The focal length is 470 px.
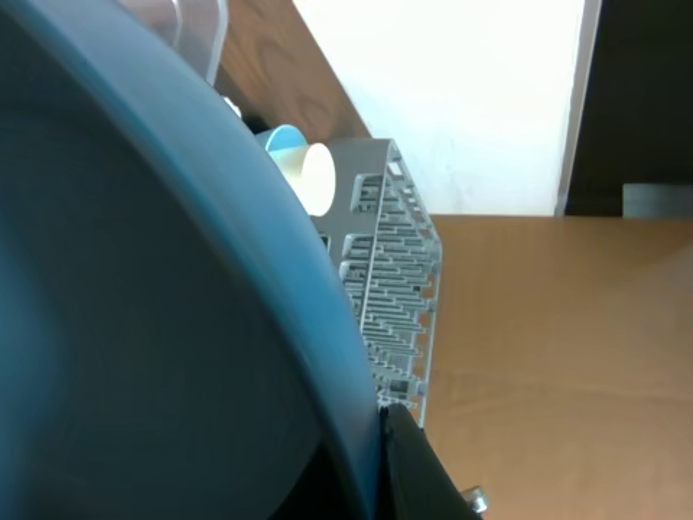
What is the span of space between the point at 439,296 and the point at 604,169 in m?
0.477

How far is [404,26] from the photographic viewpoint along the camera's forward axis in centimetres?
63.0

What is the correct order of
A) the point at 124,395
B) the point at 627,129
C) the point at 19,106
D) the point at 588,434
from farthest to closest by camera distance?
the point at 588,434
the point at 627,129
the point at 124,395
the point at 19,106

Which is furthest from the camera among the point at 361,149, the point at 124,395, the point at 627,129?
the point at 627,129

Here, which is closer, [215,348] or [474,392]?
[215,348]

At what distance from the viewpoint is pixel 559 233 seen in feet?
3.759

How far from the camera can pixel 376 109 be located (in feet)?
2.700

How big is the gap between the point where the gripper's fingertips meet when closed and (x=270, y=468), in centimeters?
4.4

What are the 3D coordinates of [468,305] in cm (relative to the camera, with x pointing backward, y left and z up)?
(-116.7, -30.8, -11.4)

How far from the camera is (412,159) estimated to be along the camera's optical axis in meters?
0.973

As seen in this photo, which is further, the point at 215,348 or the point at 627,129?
the point at 627,129

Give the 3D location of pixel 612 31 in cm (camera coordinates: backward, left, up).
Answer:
(-62.7, -36.8, 31.6)

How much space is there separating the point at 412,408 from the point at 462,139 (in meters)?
0.590

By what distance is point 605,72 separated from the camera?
2.289 ft

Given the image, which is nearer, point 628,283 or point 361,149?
point 361,149

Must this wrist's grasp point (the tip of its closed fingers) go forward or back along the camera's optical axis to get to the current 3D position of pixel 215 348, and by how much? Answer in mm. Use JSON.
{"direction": "forward", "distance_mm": 22}

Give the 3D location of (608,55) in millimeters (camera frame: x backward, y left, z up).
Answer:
(-667, -385, 300)

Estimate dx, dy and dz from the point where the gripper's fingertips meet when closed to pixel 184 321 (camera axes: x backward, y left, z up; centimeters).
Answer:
(-2.1, 4.3, 1.9)

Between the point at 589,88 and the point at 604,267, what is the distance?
0.512m

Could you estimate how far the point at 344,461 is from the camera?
0.066 m

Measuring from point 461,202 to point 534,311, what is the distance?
0.317 metres

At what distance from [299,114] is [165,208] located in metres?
0.566

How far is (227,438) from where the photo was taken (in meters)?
0.126

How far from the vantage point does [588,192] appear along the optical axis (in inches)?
41.22

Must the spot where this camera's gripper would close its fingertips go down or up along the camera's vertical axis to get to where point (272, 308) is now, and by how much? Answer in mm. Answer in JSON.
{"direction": "up", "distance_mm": 28}

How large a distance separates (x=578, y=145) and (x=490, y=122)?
20.8 cm

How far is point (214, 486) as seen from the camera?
5.23 inches
